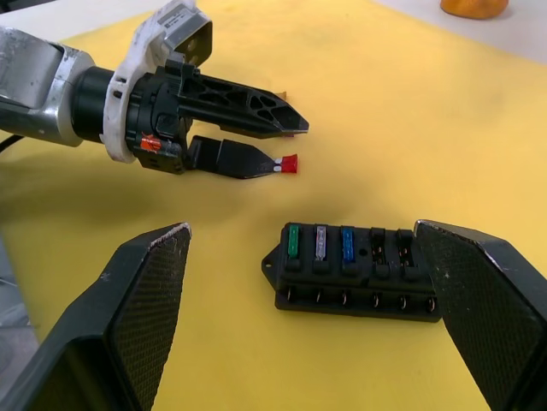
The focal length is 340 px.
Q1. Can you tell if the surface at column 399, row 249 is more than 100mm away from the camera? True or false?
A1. true

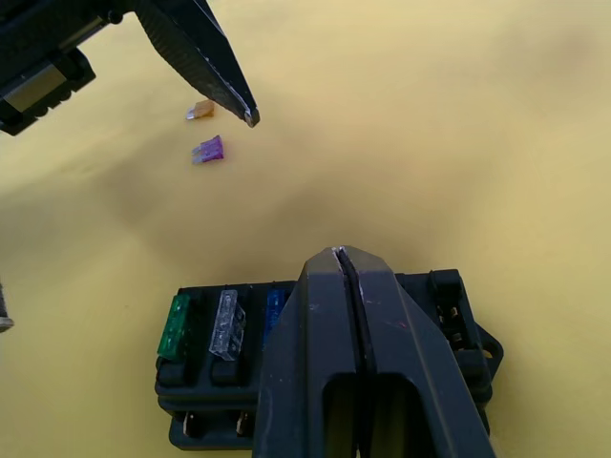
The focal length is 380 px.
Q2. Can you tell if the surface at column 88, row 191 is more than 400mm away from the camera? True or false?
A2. false

